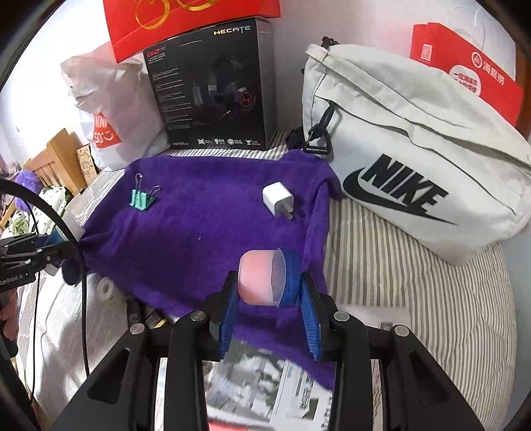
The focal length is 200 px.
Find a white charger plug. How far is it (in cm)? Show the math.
Pixel: (278, 201)
Edge pixels: (268, 185), (292, 217)
Apparent size = sqrt((292 - 268)^2 + (217 - 185)^2) = 40 px
Real size ≈ 4.6 cm
Distance = focal length * real size / apparent size = 200 * 4.6 / 40 = 23.0 cm
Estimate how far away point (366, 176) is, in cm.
20.3
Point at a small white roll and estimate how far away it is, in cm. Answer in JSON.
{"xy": [106, 287], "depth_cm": 16.7}
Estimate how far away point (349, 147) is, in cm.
19.8
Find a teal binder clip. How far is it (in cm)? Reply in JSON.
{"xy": [142, 198], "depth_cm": 26.3}
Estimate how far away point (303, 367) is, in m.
0.135
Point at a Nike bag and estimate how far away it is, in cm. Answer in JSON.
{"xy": [415, 166], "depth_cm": 15.6}
